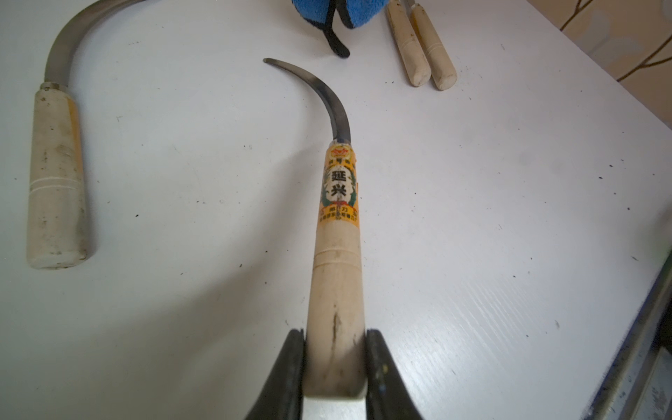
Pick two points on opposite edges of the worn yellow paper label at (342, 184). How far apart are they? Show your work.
Physical span ~ 1.8 cm
Edge pixels: (322, 184), (357, 185)
Span in the image = sqrt((357 - 322)**2 + (185 - 184)**2) = 35 px
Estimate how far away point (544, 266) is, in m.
0.22
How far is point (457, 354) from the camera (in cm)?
17.8
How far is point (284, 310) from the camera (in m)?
0.17
